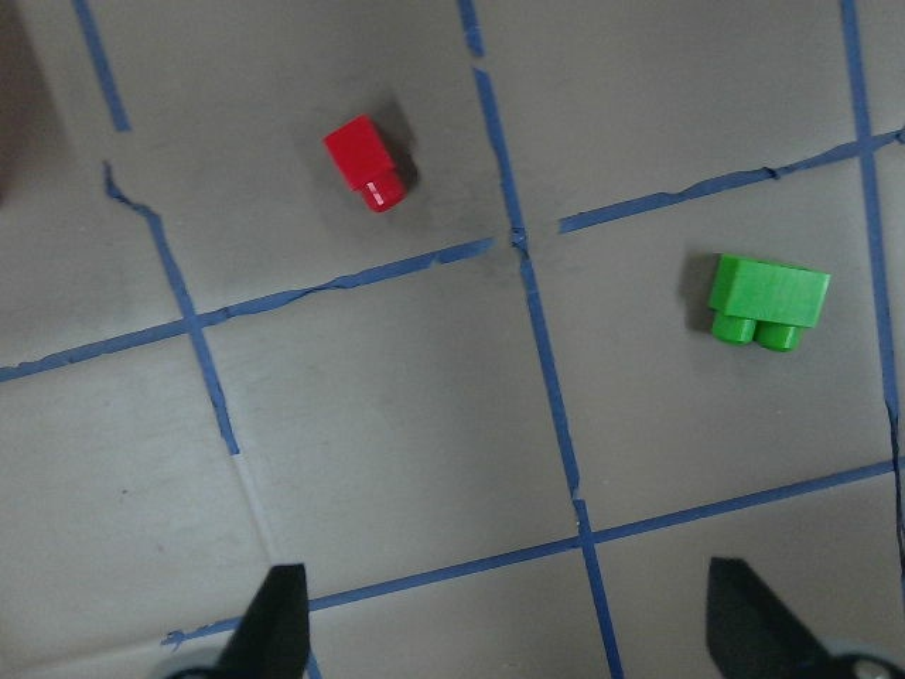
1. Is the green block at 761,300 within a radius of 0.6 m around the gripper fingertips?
Yes.
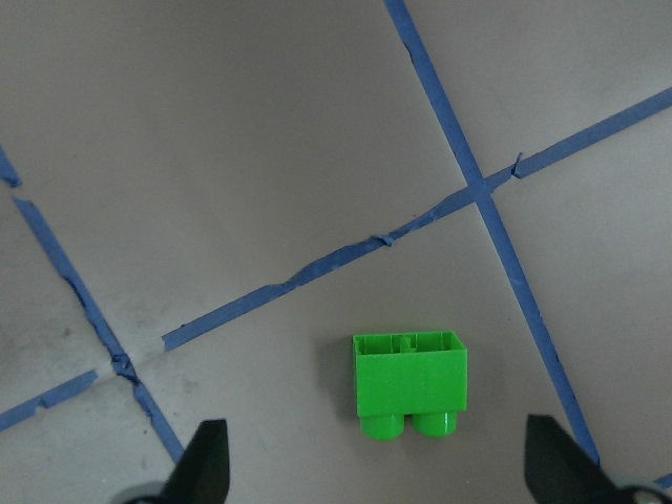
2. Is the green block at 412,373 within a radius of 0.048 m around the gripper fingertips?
No.
